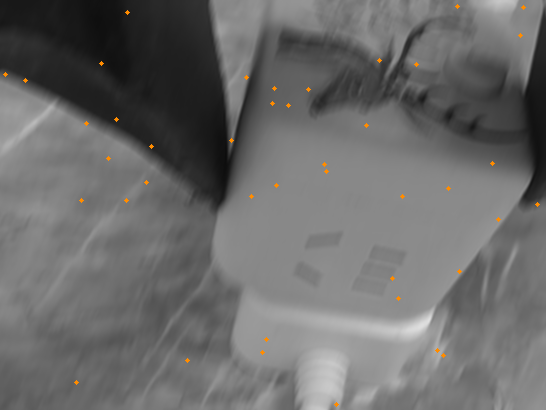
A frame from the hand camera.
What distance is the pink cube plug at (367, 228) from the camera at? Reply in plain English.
It's about 0.137 meters away.
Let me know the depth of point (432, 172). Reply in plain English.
0.124 meters.
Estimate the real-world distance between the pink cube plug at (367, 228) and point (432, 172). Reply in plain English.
It comes to 0.020 meters.
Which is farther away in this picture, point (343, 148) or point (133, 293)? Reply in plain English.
point (133, 293)
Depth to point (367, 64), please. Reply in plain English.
0.131 meters.
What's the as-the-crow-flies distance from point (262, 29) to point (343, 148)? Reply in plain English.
Estimated: 0.029 meters.
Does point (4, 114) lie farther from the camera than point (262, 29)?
Yes.
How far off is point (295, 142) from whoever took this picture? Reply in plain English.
Maybe 0.123 meters.
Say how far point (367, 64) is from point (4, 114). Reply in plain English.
Looks like 0.139 meters.
